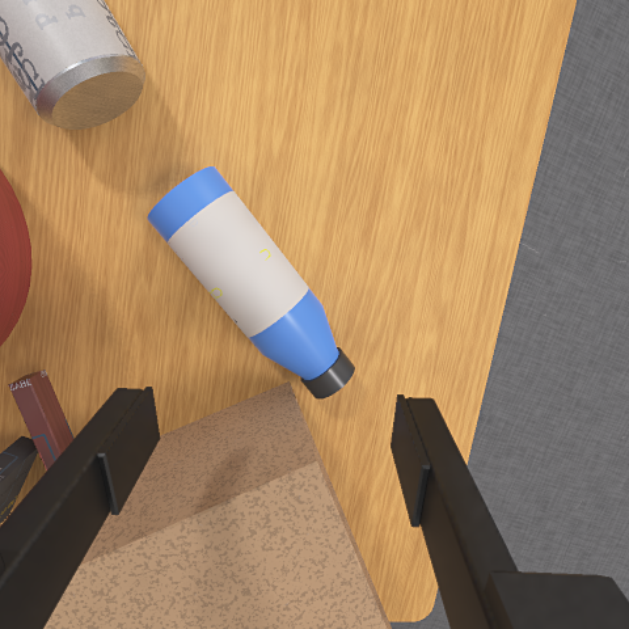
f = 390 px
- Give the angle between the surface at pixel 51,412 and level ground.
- approx. 89 deg
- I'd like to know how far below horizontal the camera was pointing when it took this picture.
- approx. 76 deg
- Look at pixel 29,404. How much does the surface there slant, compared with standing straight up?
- approx. 89 deg
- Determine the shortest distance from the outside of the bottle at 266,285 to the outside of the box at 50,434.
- approx. 10.4 centimeters
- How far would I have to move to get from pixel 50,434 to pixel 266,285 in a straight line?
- approx. 14.7 centimeters
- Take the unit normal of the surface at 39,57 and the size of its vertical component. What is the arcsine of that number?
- approx. 72 deg
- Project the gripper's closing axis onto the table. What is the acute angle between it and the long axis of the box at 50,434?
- approx. 73 deg
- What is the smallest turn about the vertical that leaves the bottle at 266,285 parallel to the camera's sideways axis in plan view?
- approx. 52 deg
